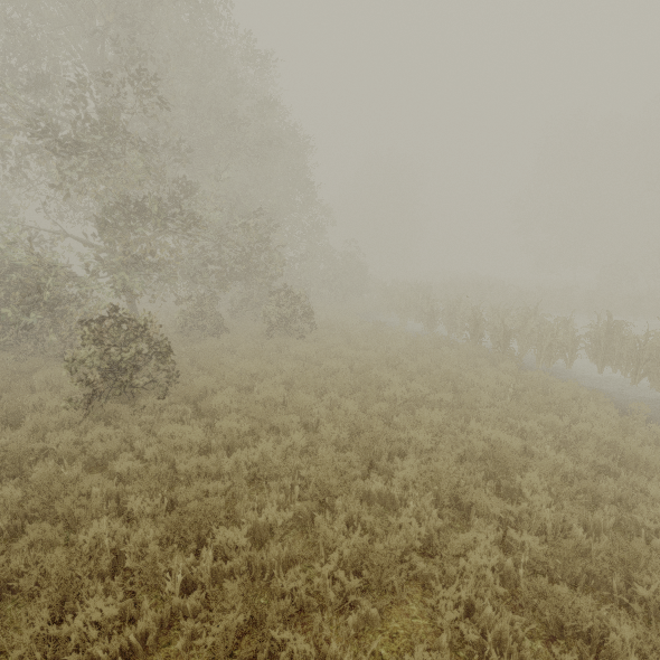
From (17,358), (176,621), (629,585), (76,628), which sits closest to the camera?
(76,628)

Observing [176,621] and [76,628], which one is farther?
[176,621]

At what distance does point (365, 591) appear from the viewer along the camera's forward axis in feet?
13.3

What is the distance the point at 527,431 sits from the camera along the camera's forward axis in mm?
7246

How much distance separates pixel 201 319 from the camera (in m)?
15.2

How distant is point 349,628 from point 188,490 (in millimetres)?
2869

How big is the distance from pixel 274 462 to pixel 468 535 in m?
3.05

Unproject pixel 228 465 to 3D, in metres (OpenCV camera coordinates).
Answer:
(-1.62, 2.17, 5.62)

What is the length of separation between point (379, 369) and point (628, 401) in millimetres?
6617

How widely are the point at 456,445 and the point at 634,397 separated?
678 cm

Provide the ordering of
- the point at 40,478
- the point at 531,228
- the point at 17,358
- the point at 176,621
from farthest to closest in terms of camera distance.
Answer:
the point at 531,228 → the point at 17,358 → the point at 40,478 → the point at 176,621

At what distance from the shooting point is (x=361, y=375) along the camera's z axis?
9681mm

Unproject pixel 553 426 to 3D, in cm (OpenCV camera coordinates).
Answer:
(481, 210, 779)

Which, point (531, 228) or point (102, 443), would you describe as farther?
point (531, 228)

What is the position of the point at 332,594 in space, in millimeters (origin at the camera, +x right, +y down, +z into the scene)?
(24, 2585, 3430)

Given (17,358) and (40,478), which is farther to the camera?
(17,358)

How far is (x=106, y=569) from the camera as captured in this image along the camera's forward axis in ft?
13.3

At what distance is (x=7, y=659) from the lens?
3.26 meters

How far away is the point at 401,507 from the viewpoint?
537 cm

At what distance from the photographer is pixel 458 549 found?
414 centimetres

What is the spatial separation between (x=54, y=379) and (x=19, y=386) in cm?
74

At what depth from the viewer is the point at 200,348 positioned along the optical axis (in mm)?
11867

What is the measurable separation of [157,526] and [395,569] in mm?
3067
